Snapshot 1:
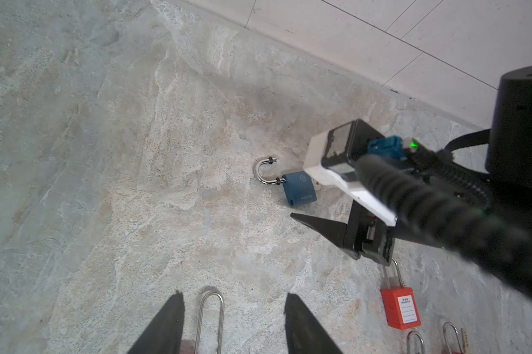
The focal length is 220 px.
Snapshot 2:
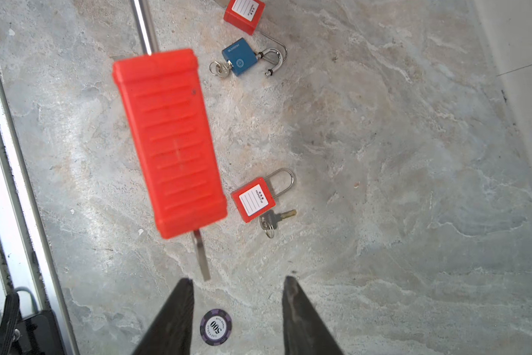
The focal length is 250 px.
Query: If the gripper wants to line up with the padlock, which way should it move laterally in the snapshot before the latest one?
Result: right
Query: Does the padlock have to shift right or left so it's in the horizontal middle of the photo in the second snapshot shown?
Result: right
